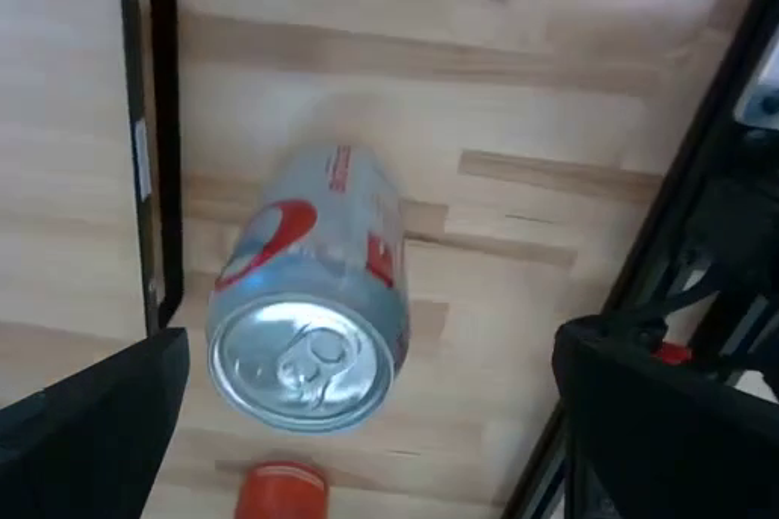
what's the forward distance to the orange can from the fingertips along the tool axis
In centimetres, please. 16.2
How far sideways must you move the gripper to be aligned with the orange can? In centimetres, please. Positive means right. -4.5
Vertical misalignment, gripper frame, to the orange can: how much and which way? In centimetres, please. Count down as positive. +20.3
